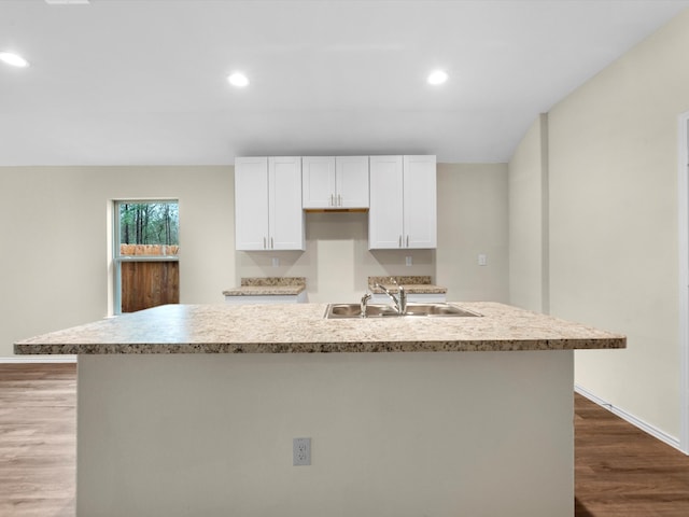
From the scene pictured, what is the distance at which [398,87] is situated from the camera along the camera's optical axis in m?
3.20

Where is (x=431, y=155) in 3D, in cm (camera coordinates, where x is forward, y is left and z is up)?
(403, -94, 112)

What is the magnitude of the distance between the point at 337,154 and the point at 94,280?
3.26 metres

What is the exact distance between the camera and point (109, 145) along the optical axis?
4055mm

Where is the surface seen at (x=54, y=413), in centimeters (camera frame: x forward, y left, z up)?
(295, 231, -123)

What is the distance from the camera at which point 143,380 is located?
1476 millimetres

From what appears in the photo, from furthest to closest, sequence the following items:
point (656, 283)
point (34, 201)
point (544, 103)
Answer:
point (34, 201) → point (544, 103) → point (656, 283)

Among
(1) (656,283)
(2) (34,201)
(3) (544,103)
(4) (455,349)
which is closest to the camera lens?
(4) (455,349)

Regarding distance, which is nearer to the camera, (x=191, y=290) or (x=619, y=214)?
(x=619, y=214)

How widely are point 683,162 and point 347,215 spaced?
294 centimetres

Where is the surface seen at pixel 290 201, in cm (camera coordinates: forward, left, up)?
(392, 58, 60)

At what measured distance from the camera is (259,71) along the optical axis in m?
2.96

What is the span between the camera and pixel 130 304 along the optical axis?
4559 millimetres

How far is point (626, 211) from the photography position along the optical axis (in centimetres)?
263

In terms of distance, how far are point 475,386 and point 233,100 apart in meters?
3.11

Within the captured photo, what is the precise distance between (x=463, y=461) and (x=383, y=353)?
534 millimetres

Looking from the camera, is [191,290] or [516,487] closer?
[516,487]

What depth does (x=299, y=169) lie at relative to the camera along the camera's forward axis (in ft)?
12.8

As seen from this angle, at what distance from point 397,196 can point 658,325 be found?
2.39 meters

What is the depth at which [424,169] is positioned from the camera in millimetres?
3949

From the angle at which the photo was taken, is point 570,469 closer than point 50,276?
Yes

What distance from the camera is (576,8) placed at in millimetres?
2311

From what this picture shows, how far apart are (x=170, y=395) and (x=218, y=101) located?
2792mm
